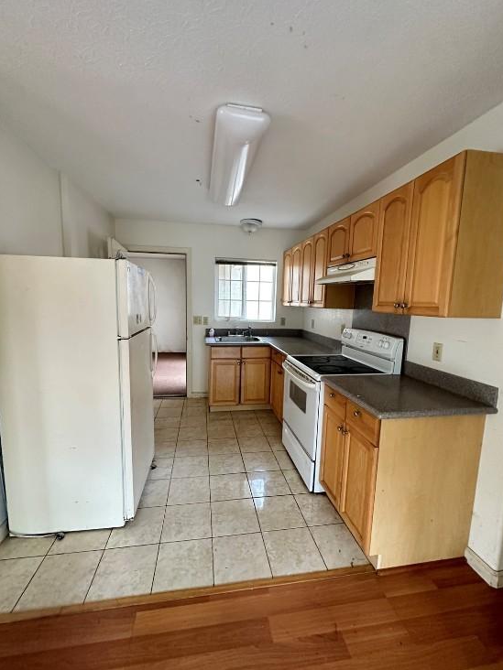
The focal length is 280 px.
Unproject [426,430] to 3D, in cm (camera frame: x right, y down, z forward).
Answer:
(88, 48, 143)

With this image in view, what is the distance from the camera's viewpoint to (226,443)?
9.31 ft

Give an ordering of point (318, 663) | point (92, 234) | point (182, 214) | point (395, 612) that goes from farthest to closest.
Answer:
point (182, 214)
point (92, 234)
point (395, 612)
point (318, 663)

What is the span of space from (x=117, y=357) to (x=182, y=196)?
1878 millimetres

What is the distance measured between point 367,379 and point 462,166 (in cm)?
126

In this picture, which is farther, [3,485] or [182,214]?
[182,214]

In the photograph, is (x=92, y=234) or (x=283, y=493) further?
(x=92, y=234)

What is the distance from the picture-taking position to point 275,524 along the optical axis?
71.6 inches

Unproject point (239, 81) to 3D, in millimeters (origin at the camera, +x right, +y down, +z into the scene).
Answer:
(-57, -1165, 1295)

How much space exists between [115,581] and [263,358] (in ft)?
8.16

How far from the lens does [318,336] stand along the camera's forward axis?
3.59 meters

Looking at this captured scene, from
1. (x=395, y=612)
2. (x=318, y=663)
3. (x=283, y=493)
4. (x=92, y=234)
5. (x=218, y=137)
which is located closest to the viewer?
(x=318, y=663)

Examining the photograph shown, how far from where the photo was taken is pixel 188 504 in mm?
1979

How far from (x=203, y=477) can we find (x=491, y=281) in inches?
90.1

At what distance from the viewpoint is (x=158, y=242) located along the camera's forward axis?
3.72m

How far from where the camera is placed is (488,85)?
131 centimetres

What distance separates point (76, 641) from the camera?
118cm

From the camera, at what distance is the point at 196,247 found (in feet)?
12.5

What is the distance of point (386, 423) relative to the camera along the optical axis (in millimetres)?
1386

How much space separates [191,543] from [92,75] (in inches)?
97.1

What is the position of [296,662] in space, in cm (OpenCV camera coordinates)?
(18, 131, 113)

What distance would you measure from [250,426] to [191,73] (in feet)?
9.83

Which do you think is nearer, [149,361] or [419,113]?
[419,113]
